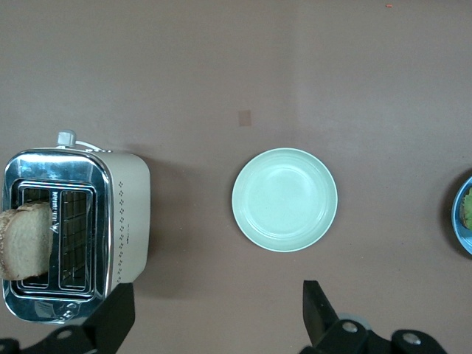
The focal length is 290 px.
From the bread slice at (x=25, y=231) to the blue plate at (x=284, y=191) it is 0.413 m.
